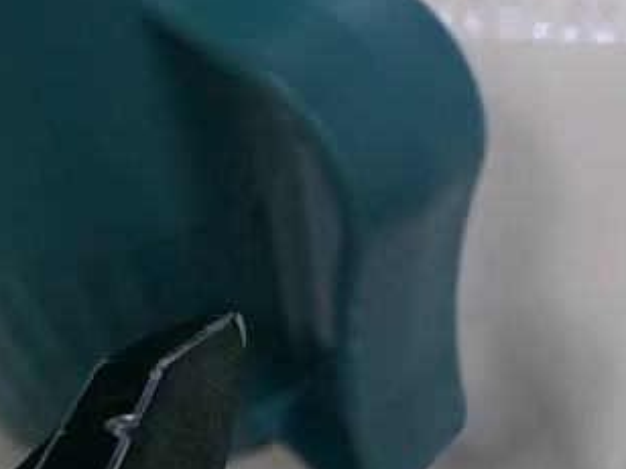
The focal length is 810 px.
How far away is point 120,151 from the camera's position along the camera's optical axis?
0.082 m

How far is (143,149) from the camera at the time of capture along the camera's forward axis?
0.269 ft

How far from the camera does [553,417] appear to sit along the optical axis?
128 millimetres

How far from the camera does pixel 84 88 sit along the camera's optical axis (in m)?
0.076

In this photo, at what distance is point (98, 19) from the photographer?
71 mm

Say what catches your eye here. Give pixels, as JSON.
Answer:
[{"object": "handle", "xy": [364, 230]}]

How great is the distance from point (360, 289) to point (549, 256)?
0.082 metres

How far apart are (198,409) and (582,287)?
0.297 feet

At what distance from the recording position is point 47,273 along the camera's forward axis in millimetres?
93

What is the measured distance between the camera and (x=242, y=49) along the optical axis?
0.226ft

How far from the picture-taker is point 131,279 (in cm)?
9.5

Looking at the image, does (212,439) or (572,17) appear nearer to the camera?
(212,439)

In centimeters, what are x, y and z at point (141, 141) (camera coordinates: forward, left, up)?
(8.1, 1.7, 0.9)

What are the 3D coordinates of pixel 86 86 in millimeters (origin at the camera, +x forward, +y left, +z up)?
(76, 20, 14)

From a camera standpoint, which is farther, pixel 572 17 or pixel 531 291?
pixel 572 17

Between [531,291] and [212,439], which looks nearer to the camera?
[212,439]

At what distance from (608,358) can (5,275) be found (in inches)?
3.82
